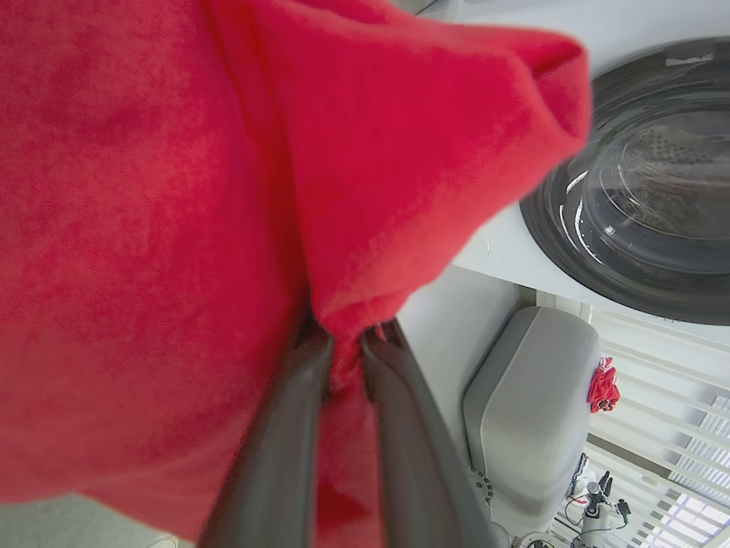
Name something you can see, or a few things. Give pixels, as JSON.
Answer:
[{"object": "garment", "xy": [83, 227]}]

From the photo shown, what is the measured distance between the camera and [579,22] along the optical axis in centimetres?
47.1

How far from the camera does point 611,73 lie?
0.495 m

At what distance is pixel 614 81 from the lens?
0.500m

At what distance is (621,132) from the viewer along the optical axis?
1.762ft
